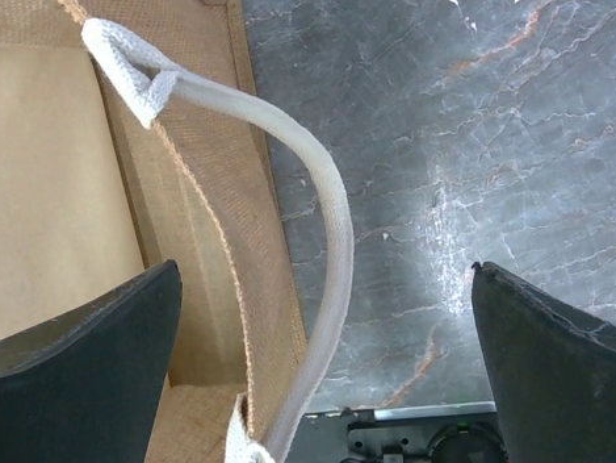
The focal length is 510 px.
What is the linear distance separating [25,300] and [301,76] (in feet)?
0.82

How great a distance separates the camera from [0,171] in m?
0.33

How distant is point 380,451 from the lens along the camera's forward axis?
1.446 feet

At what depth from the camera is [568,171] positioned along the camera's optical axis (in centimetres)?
38.1

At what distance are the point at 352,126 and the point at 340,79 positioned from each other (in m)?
0.04

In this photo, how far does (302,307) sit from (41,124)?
23.7 cm

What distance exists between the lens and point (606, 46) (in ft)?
1.18

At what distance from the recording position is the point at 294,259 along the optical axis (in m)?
0.43

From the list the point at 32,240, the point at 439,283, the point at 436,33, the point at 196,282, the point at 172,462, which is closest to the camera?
the point at 172,462

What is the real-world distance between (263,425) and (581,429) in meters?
0.13

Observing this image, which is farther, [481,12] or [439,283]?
[439,283]

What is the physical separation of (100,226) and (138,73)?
0.26 meters

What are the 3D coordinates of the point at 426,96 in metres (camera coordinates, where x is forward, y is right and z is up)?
(0.387, 0.091, 0.103)

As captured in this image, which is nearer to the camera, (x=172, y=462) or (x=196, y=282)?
(x=172, y=462)

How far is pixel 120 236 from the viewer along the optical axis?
411 mm

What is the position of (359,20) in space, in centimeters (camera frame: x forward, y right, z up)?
(38.4, 3.9, 16.0)

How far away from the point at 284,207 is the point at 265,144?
5.3 cm

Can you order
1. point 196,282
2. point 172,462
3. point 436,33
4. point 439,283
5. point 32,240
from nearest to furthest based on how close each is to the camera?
point 172,462, point 32,240, point 436,33, point 439,283, point 196,282

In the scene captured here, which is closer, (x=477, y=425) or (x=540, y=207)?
(x=540, y=207)

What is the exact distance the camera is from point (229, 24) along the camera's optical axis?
0.40 metres

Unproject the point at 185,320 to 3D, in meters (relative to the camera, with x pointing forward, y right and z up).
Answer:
(0.455, -0.107, -0.078)

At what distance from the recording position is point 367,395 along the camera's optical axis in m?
0.44

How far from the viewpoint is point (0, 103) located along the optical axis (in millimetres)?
320
